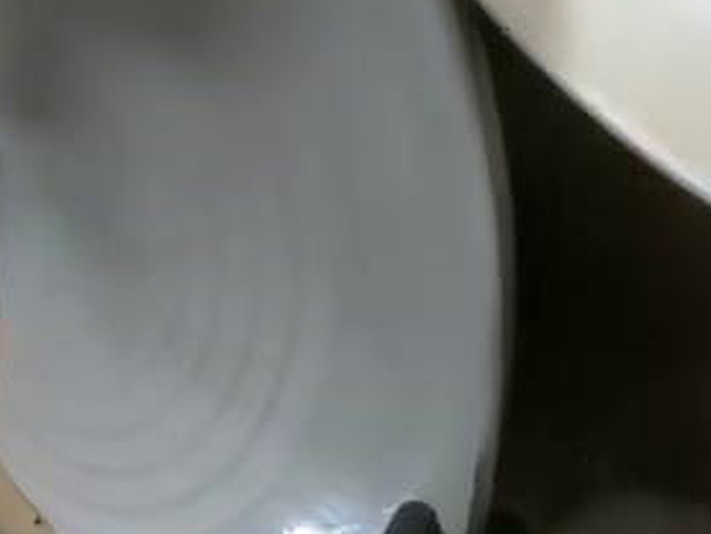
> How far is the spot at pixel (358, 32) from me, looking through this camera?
It's about 0.104 metres away.
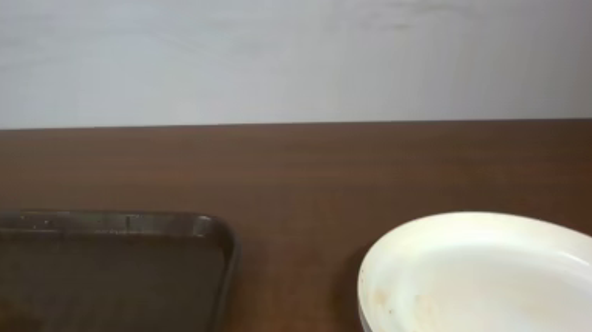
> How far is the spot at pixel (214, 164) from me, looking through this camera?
It's about 0.537 metres away.
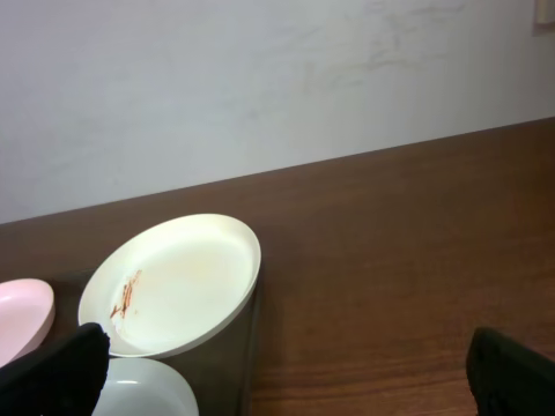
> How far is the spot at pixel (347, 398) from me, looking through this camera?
It's about 0.256 metres away.
